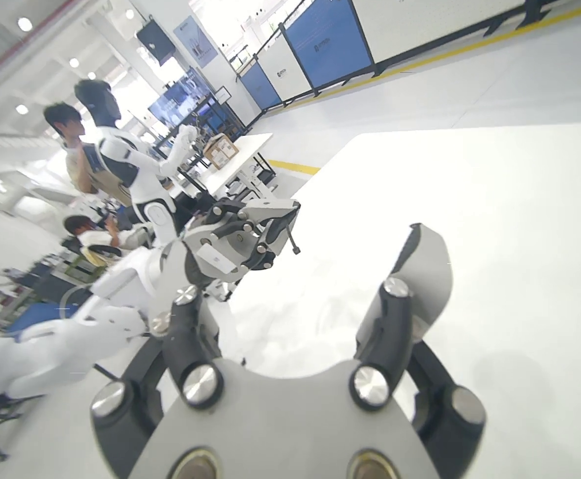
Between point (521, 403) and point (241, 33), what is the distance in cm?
624.0

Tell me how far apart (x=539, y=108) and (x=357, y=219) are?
4.464ft

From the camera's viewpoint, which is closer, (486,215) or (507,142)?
(486,215)

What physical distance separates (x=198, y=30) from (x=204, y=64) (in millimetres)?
512

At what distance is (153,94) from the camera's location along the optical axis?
448.1 cm

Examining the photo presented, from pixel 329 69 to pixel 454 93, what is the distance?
1945 mm

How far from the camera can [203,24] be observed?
155.56 inches

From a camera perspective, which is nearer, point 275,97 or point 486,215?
point 486,215

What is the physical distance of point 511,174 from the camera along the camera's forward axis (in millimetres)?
299

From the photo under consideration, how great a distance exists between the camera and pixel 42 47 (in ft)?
11.694

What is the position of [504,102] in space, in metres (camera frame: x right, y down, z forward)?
(1.175, -0.752, 1.169)

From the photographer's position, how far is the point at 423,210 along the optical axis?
352mm

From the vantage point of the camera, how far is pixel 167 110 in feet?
13.330

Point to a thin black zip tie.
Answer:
(292,239)

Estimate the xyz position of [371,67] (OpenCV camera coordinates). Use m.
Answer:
(0.943, -1.972, 2.450)

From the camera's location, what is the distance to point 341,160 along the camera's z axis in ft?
2.007

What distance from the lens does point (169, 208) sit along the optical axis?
5.467ft

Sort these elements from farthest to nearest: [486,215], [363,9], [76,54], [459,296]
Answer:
1. [76,54]
2. [363,9]
3. [486,215]
4. [459,296]
